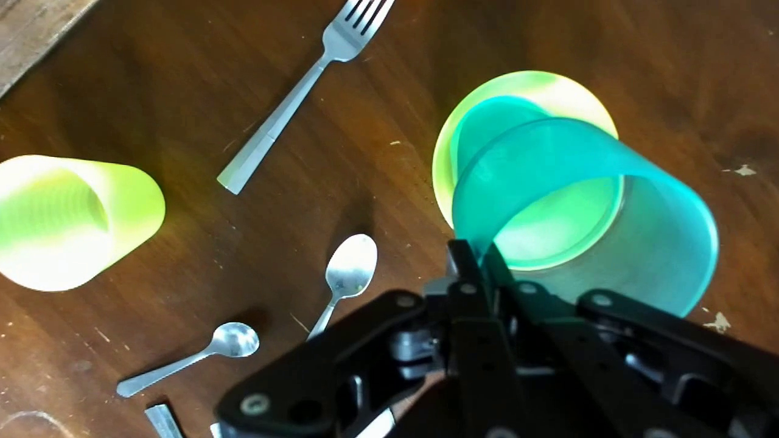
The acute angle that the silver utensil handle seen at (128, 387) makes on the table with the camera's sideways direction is 27°.
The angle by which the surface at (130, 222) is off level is 85°.
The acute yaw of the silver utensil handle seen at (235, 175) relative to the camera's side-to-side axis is 48°.
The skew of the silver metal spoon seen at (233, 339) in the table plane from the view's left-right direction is 22°.
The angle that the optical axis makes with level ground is 80°.
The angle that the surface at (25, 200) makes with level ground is 79°.
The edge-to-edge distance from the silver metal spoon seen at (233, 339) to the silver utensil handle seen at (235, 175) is 9.8 centimetres.
